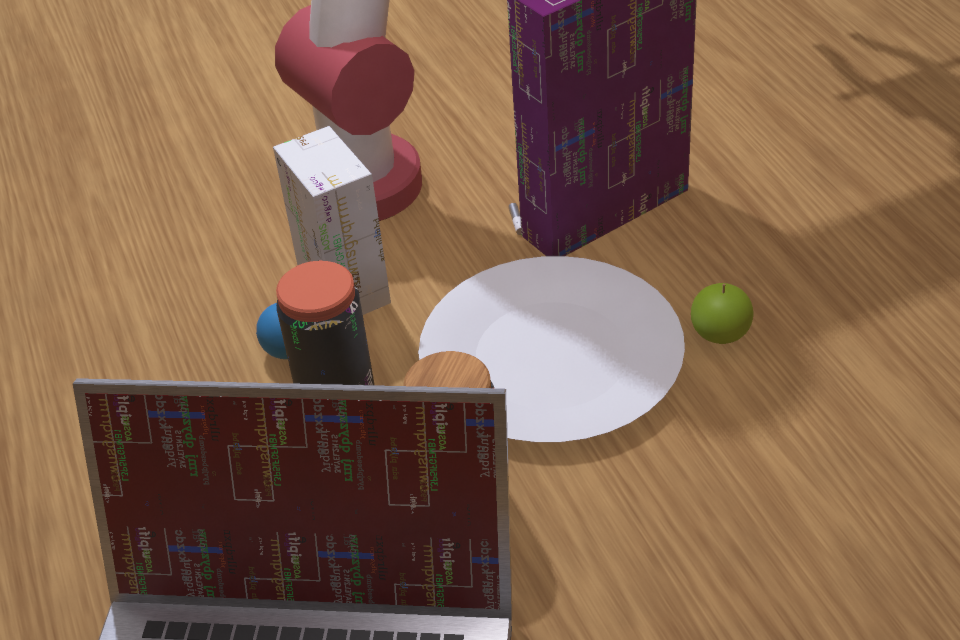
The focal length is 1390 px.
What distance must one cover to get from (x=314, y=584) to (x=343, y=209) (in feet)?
1.222

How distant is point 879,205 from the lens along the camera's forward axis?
1.489 meters

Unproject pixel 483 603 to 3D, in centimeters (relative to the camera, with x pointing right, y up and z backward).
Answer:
(0.3, -22.8, -112.0)

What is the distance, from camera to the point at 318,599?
1136 mm

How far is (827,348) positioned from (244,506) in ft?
1.914

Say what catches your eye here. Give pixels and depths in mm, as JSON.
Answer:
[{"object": "jar", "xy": [323, 325], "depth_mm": 1214}, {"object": "plate", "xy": [563, 343], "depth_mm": 1362}]

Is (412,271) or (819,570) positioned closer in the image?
(819,570)

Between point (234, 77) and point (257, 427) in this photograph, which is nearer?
point (257, 427)

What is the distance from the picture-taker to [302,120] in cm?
167.7

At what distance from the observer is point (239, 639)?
1125mm

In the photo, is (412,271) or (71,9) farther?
(71,9)

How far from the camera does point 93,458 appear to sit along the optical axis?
3.622 feet

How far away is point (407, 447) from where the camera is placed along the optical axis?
1066 millimetres

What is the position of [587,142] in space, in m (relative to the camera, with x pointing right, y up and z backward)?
(0.107, 0.177, -1.385)

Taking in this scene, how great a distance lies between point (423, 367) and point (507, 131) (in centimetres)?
55.3

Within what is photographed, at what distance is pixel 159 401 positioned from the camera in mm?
1074

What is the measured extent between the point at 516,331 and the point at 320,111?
0.311 meters

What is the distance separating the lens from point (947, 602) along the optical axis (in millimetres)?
1121
